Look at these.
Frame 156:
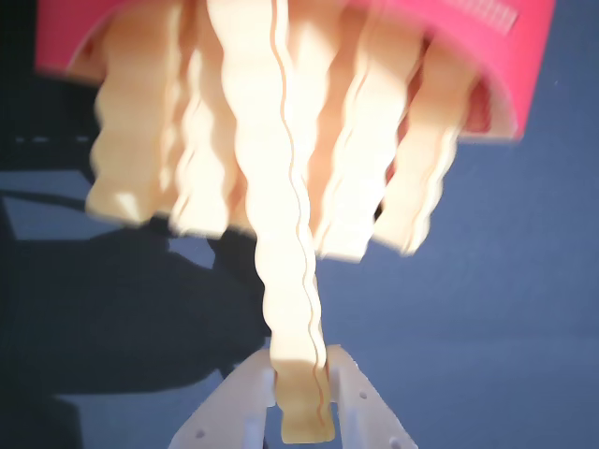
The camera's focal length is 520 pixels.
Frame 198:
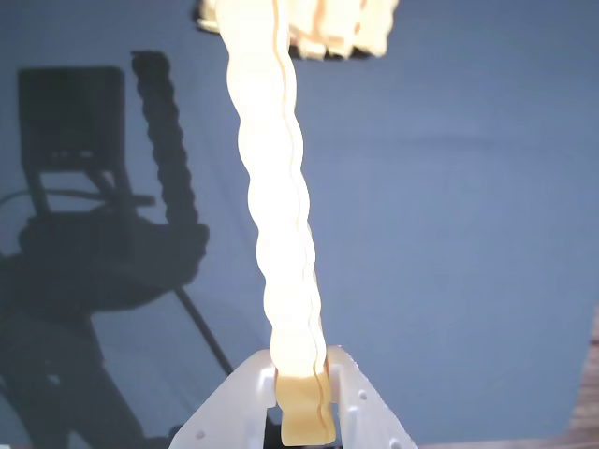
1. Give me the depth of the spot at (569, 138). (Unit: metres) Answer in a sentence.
Its depth is about 0.228 meters.
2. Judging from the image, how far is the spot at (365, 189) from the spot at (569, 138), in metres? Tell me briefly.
0.106 meters or so.
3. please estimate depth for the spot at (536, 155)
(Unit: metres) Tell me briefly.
Somewhere near 0.230 meters.
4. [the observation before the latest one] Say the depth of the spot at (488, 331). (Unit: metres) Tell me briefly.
0.164 meters, roughly.
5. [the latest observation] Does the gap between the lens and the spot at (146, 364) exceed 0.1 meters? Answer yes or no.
Yes.
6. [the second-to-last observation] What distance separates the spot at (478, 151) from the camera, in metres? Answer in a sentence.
I'd say 0.150 meters.
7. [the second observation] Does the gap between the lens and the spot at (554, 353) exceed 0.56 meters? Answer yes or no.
No.
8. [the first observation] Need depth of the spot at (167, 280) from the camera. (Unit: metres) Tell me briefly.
Close to 0.156 meters.
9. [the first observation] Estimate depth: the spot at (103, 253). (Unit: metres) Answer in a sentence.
The spot at (103, 253) sits about 0.153 meters away.
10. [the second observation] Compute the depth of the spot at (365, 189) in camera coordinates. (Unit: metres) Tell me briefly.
Somewhere near 0.229 meters.
